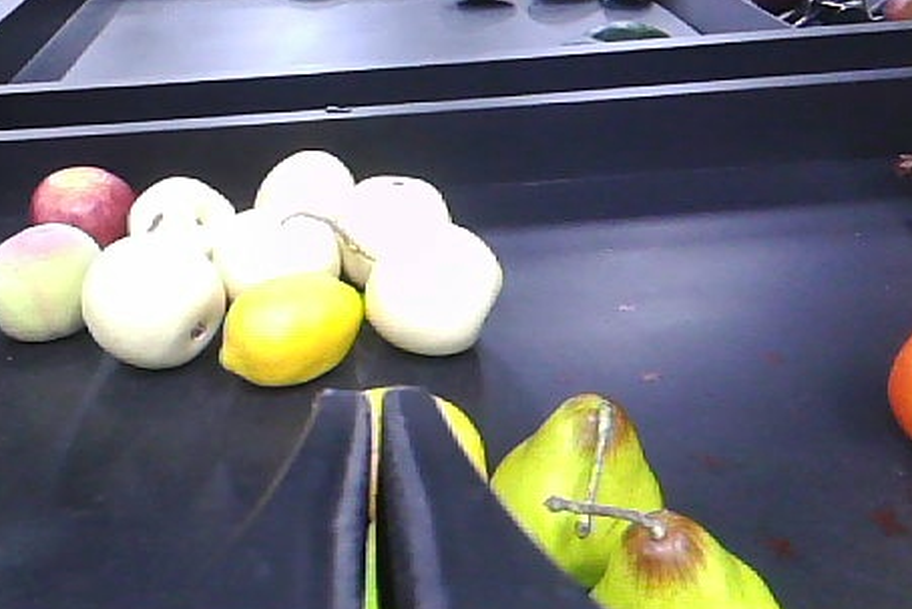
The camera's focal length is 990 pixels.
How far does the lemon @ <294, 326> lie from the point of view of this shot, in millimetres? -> Approx. 578 mm
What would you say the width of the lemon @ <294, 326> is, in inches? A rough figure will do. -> Approx. 3 in
